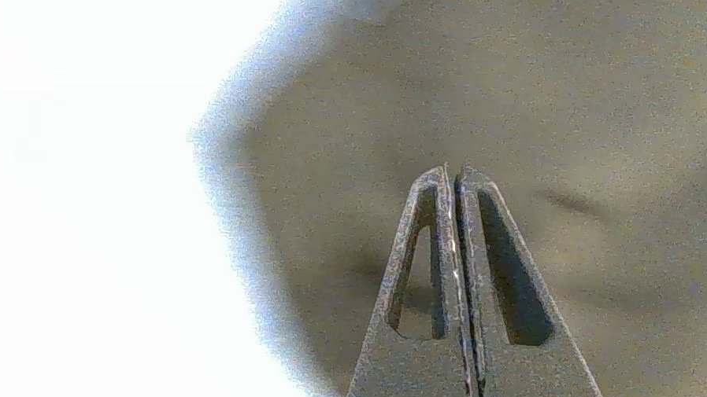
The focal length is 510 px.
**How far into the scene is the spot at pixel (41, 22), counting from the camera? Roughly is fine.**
27 cm

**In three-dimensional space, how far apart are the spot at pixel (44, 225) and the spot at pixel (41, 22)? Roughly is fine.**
10 cm

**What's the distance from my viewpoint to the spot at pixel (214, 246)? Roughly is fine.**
29 cm

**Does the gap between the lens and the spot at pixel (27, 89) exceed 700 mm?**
nope

